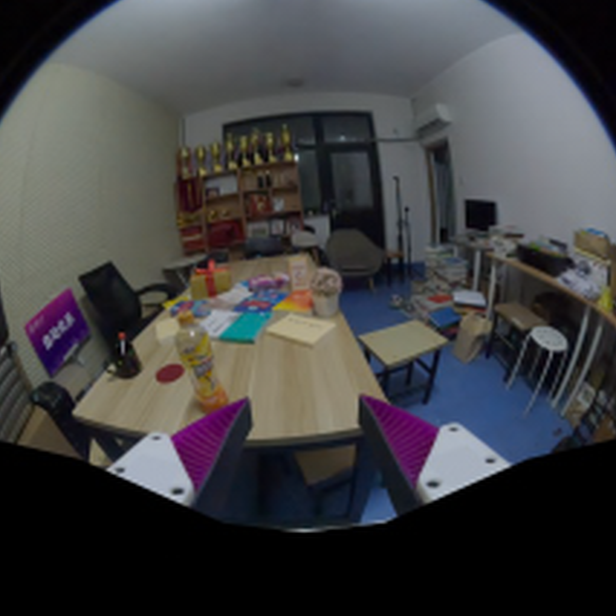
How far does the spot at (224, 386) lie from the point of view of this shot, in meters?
0.576
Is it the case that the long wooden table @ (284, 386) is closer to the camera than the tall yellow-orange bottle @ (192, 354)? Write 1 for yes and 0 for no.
0
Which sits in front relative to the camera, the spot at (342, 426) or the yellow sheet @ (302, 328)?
spot at (342, 426)
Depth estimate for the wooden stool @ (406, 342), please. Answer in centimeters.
127.8
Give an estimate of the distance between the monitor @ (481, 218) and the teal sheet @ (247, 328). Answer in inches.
107.5
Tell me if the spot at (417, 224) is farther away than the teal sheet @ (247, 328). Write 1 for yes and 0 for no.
1
